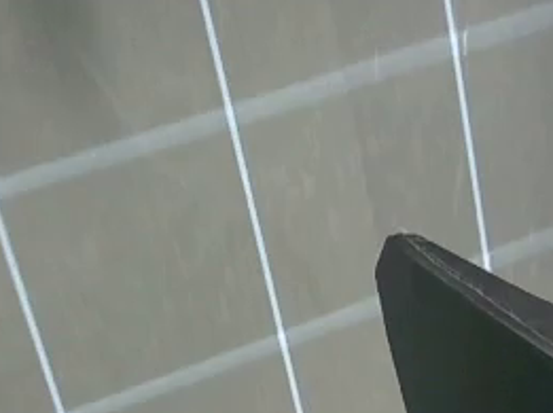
what's the real distance pixel (5, 303) to pixel (318, 286)
(in inches)
Answer: Approx. 5.5 inches
what's the real distance pixel (102, 11) to pixel (143, 365)
(in inches)
Answer: Approx. 6.1 inches
What's the range from the camera to pixel (314, 149)? (in inches)
Answer: Approx. 14.5 inches
Do you think pixel (318, 286) or pixel (102, 11) is closer to the camera?
Answer: Pixel (102, 11)
